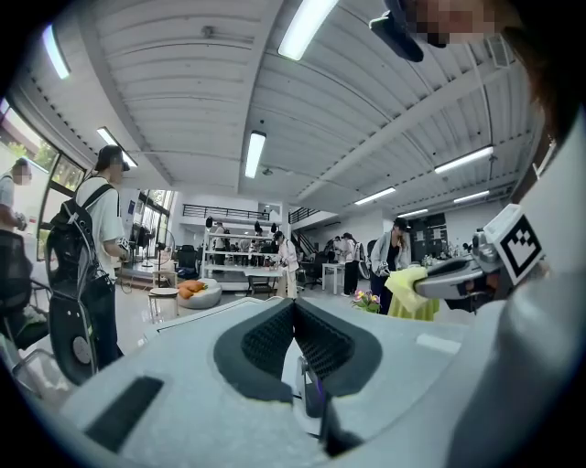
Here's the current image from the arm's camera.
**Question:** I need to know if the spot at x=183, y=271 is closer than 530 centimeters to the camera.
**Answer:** Yes.

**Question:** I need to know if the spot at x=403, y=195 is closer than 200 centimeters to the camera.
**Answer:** No.

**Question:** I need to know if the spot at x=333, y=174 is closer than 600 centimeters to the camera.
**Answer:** Yes.

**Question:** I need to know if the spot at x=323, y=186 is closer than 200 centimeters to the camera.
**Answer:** No.

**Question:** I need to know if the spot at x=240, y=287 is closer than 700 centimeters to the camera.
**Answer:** Yes.

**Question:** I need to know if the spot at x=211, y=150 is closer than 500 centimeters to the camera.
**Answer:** Yes.

